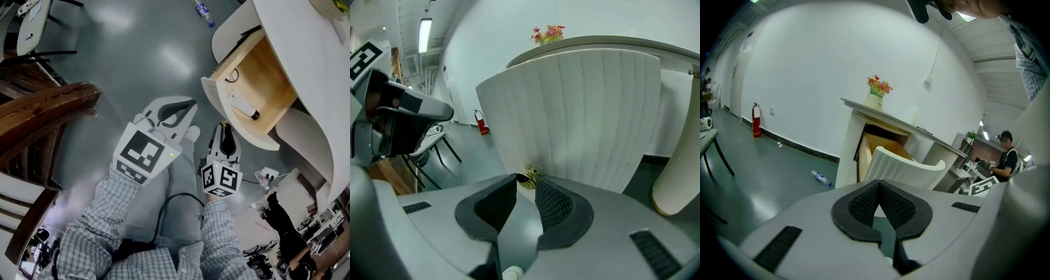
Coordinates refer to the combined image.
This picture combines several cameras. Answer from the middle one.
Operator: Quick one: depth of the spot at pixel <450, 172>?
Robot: Around 103.1 cm.
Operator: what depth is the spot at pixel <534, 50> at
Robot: It's about 16.1 cm away.
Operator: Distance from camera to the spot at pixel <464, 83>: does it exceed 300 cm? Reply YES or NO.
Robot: NO
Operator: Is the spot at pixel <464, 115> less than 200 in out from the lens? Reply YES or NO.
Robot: YES
